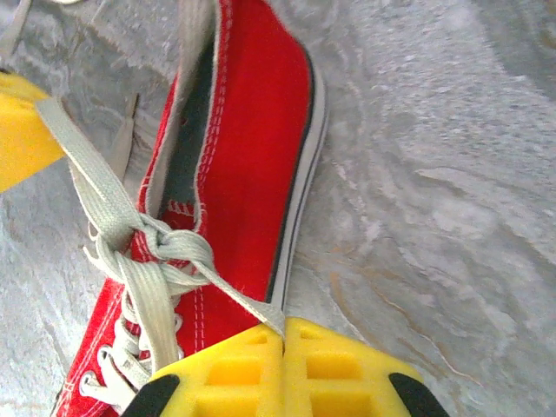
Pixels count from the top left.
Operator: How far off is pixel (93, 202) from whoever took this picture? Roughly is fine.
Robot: 11 centimetres
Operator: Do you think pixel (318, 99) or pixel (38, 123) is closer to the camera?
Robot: pixel (38, 123)
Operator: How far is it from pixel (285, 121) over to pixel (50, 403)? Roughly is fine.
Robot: 21 centimetres
